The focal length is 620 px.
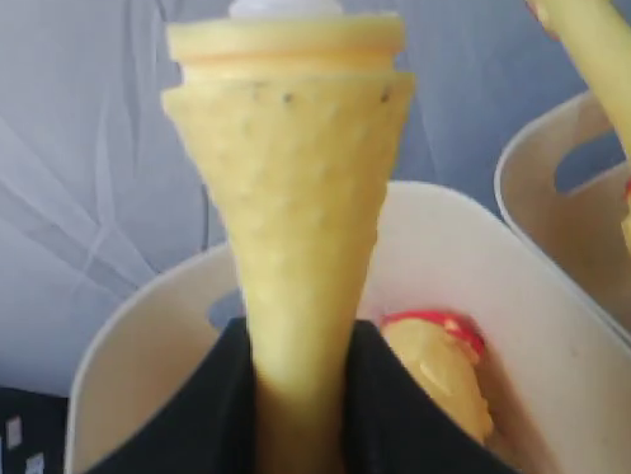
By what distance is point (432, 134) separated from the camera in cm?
50.1

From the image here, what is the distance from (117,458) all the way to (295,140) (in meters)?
0.044

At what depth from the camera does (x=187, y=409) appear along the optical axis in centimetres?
8.4

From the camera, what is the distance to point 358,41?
8.2 cm

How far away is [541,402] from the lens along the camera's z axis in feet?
0.885

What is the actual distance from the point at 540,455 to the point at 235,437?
0.840 feet

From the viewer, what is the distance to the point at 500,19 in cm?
44.5

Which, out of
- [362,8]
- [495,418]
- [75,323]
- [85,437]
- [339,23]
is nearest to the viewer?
[339,23]

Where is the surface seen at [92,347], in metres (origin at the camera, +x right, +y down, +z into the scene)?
(-0.090, 0.044, 0.253)

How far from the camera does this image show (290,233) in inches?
3.50

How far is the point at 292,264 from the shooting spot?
91 mm

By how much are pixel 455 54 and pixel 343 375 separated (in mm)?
393

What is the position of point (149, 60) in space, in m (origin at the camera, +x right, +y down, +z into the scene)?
(-0.099, -0.105, 0.364)

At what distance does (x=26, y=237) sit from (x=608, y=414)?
36.5cm

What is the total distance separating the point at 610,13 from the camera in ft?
0.895

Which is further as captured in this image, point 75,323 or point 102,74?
point 75,323

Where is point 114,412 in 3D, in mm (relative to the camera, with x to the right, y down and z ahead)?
(-79, 68, 249)

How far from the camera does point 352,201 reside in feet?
0.292

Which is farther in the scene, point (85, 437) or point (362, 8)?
point (362, 8)

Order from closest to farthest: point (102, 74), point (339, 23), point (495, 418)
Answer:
point (339, 23) < point (495, 418) < point (102, 74)

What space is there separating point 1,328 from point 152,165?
201mm

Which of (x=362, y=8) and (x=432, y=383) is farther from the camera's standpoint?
(x=362, y=8)

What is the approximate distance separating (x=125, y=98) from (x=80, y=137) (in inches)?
1.51
